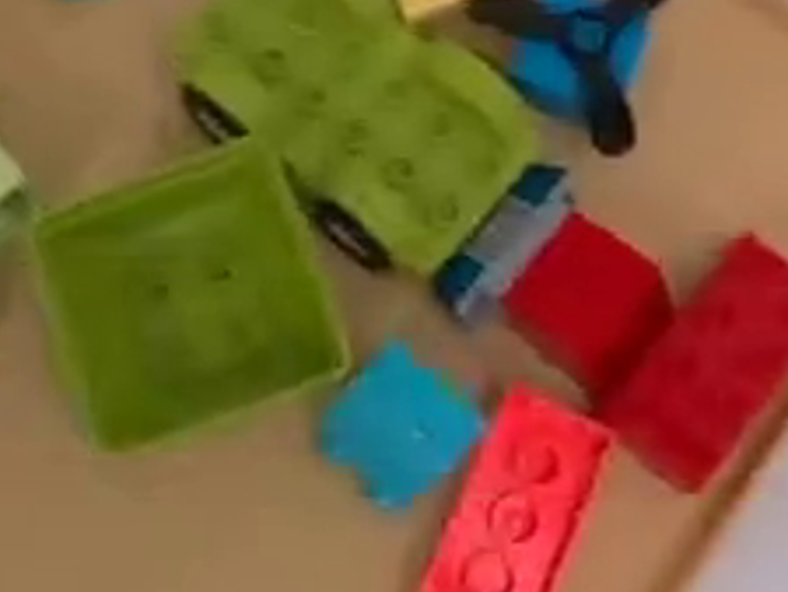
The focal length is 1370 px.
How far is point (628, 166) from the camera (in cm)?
39.0
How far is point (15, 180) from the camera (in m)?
0.348
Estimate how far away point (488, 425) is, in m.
0.362
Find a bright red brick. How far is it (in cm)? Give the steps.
Pixel: (516, 523)
Endpoints: (457, 499), (577, 549)
Apparent size = √((577 - 457)² + (549 - 499)²) = 130 px
True size ≈ 3.3 cm
Distance = focal length · true size / apparent size = 1370 · 3.3 / 130 = 34.8 cm
